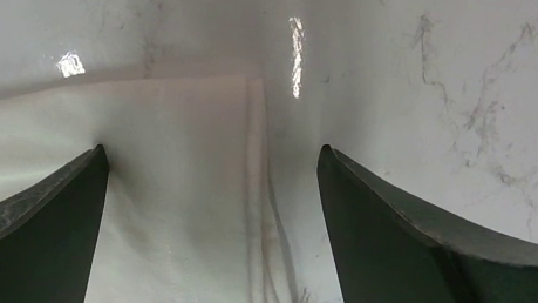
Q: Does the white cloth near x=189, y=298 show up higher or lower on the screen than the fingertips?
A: Lower.
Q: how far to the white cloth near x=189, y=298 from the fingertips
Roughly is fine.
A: Around 6cm.
